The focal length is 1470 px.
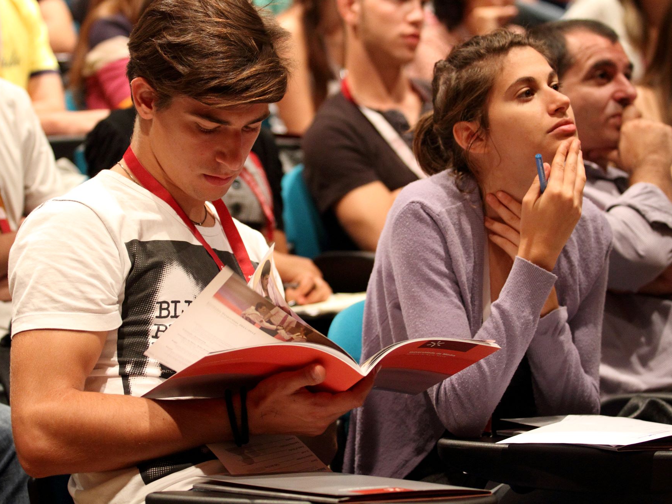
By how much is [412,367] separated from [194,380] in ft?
1.54

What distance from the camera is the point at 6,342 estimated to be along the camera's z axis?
3285mm

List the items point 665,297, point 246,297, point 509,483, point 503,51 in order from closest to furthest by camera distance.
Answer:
point 246,297 < point 509,483 < point 503,51 < point 665,297

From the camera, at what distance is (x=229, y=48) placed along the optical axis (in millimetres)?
2397

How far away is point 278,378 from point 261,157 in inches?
115

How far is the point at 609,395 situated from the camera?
345cm

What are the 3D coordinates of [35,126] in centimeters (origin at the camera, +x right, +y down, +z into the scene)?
(-85, -35, 416)

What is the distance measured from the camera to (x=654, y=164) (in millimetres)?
4183

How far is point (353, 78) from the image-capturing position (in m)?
5.79

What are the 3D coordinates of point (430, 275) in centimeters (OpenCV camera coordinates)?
(18, 4, 279)

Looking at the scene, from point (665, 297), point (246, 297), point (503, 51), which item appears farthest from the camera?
point (665, 297)

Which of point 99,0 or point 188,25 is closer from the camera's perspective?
point 188,25

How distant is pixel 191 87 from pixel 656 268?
68.3 inches

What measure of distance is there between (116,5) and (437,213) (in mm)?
3850

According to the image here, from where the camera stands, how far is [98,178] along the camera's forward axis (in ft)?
8.39

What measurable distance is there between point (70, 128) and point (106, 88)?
2.03ft

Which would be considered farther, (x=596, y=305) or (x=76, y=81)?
(x=76, y=81)

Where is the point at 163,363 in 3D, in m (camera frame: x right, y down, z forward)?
(-0.26, 0.17, 2.23)

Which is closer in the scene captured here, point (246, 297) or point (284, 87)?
point (246, 297)

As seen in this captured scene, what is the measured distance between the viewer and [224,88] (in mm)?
2374

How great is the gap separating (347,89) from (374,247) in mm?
813

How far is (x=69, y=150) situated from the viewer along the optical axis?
5.46m

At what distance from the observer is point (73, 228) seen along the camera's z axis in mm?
2294
